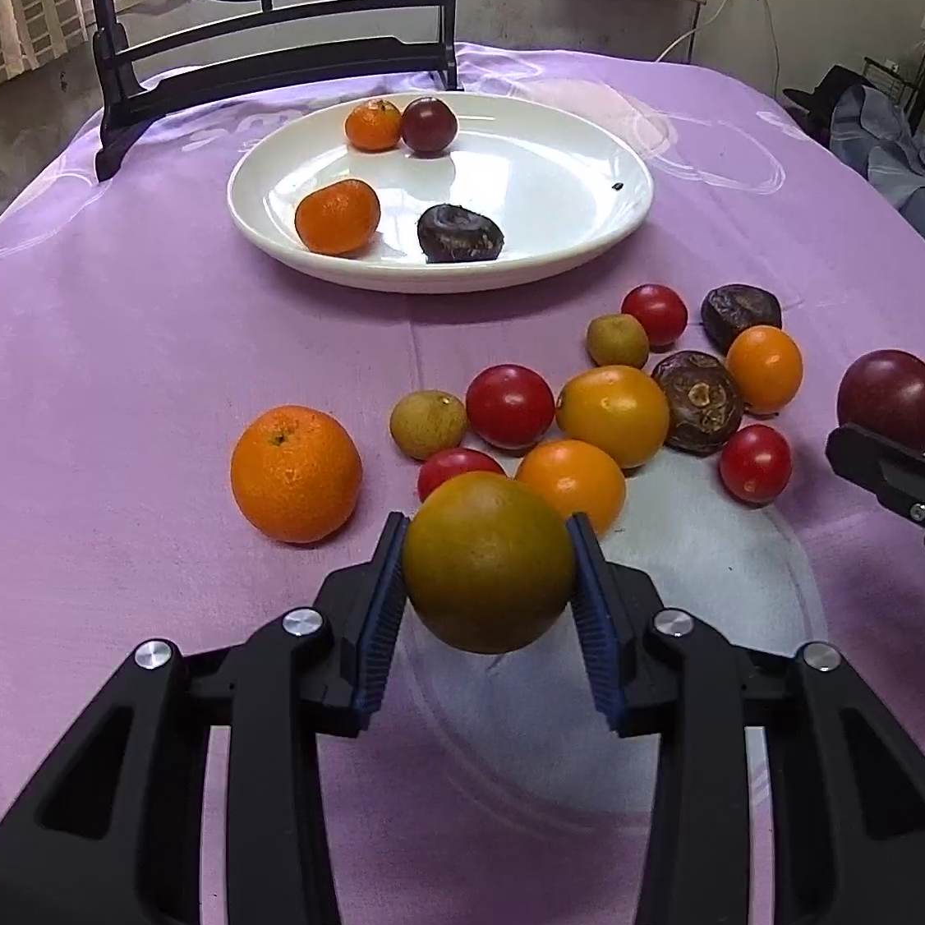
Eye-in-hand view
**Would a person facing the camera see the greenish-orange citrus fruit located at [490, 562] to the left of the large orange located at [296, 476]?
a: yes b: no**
a

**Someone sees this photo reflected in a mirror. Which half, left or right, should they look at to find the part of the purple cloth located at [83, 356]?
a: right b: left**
a

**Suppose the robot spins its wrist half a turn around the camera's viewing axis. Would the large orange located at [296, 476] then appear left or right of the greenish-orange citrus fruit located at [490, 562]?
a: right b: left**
a

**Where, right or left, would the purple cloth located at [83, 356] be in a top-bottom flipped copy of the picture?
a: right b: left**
b

